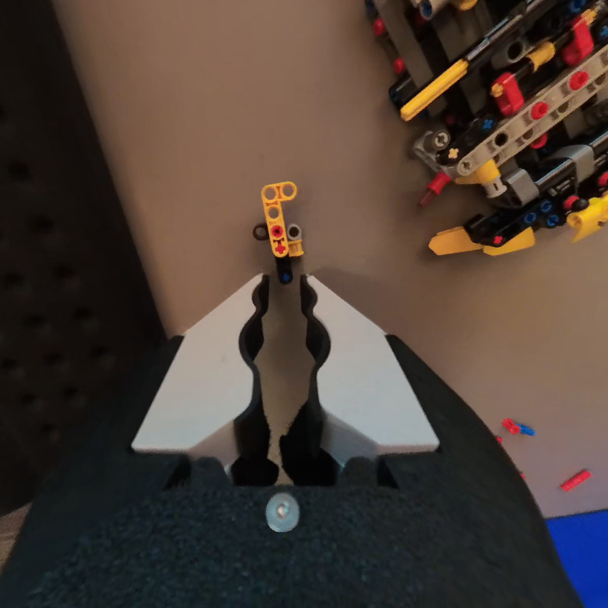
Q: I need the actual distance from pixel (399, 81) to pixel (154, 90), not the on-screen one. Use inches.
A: 4.2
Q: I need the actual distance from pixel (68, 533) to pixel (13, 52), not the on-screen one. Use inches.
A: 6.3
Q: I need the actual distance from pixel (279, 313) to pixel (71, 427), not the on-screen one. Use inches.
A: 5.4
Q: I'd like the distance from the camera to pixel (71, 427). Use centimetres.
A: 16.2
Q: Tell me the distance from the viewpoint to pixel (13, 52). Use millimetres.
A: 105
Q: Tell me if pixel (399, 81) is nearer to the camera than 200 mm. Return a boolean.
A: True
